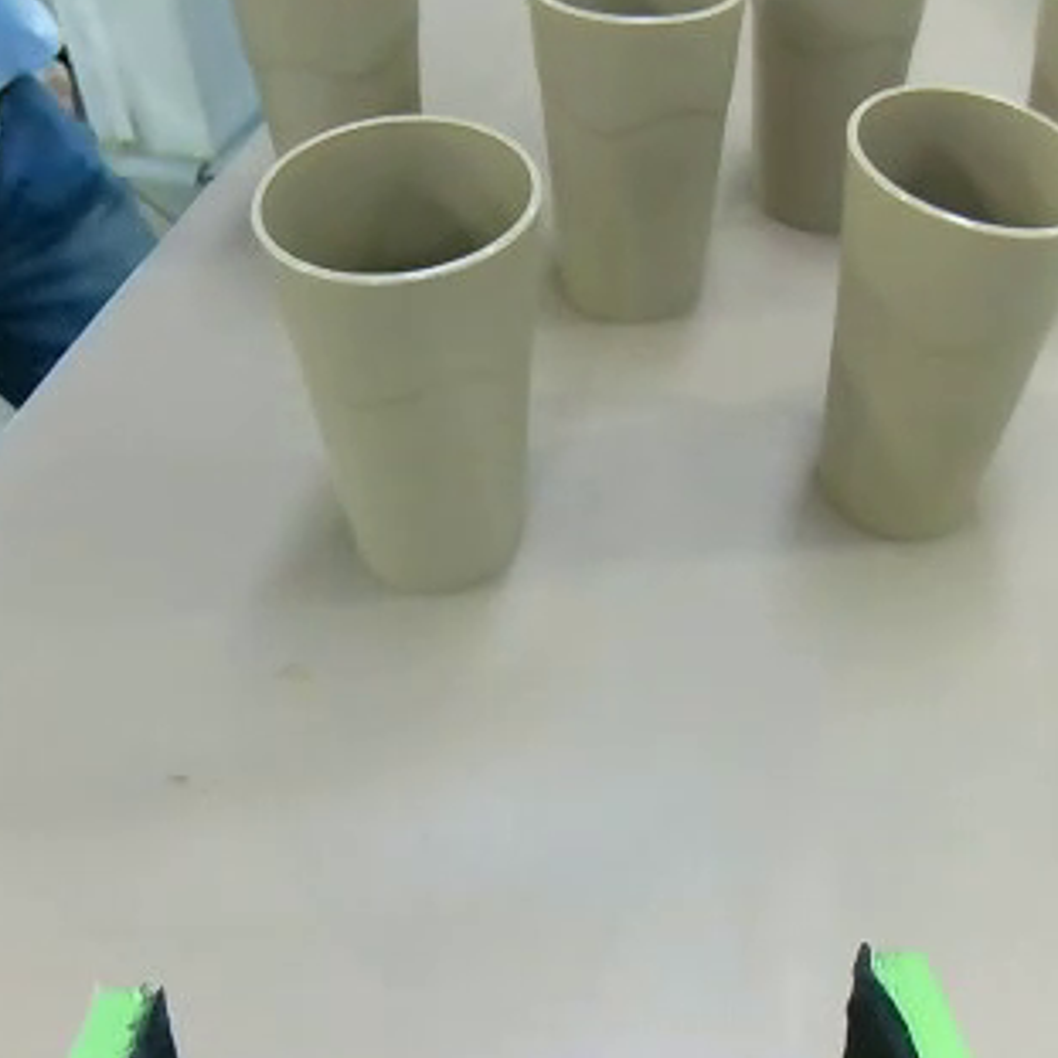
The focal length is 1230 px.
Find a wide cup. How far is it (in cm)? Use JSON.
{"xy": [396, 222], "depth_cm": 41.1}
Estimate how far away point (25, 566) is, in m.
0.500
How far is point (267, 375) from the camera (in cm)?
55.0
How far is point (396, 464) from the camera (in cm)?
40.2
